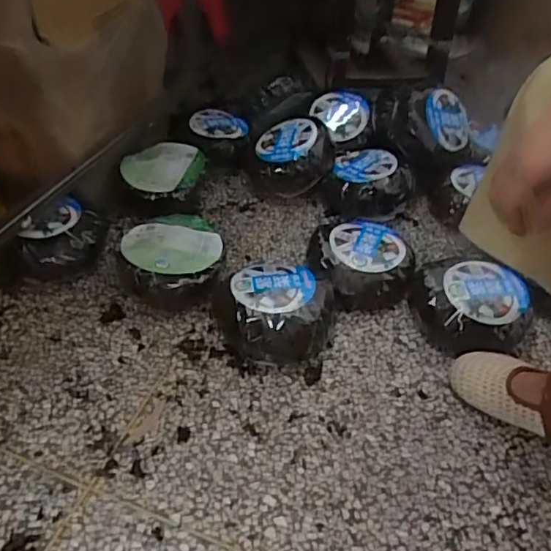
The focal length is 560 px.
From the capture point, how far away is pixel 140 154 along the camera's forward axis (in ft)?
3.254

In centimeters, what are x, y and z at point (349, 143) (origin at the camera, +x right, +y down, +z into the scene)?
(14.4, -25.8, 108.3)

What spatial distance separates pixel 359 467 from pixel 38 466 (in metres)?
0.382

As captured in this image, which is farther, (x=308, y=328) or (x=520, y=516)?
(x=308, y=328)

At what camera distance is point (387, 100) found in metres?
1.065

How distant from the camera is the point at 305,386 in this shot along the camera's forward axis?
0.757m

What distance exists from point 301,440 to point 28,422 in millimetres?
343

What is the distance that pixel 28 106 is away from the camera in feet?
2.661

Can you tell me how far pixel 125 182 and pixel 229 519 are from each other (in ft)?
1.852

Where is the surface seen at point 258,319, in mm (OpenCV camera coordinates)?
(-23, 60, 759)

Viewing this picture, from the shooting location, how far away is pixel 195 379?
0.757 meters

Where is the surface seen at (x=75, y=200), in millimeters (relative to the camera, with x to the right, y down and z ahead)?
(-320, -119, 890)

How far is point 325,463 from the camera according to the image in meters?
0.681

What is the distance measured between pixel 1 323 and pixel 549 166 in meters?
0.730

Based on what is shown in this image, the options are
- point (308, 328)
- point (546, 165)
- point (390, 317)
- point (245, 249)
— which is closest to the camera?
point (546, 165)

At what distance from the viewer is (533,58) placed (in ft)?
5.325

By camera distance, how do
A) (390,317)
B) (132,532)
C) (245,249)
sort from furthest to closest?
(245,249)
(390,317)
(132,532)

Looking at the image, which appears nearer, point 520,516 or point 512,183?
point 512,183

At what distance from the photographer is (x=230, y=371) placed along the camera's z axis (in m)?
0.768

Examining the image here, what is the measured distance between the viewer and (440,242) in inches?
38.95

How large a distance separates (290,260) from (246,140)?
0.293 meters

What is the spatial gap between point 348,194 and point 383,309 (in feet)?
0.781

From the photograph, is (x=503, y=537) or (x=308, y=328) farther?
(x=308, y=328)
